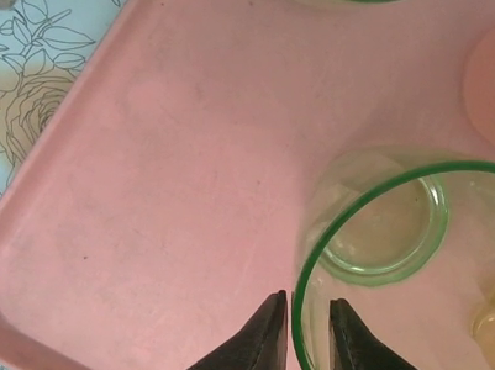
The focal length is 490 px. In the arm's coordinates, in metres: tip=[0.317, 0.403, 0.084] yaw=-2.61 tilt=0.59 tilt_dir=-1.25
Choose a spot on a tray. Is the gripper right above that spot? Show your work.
Tray: pixel (140, 237)
Where the gripper would land: (287, 243)
Error right in the image ≈ -0.062 m
Error up in the image ≈ 0.005 m
Image right, in the arm's axes = (cos(yaw), sin(yaw)) = (cos(-2.61), sin(-2.61)) = (-0.862, -0.507)
Image up, in the arm's axes = (-sin(yaw), cos(yaw)) = (0.507, -0.862)
Move = error right * image right + error up * image up = -0.062 * (-0.862, -0.507) + 0.005 * (0.507, -0.862) = (0.056, 0.027) m
Goal = tip + move = (0.317, 0.403) + (0.056, 0.027) = (0.373, 0.430) m
Length of the move = sqrt(0.056^2 + 0.027^2) = 0.062 m
Lined up (within 0.02 m)? 0.062 >= 0.02, so no
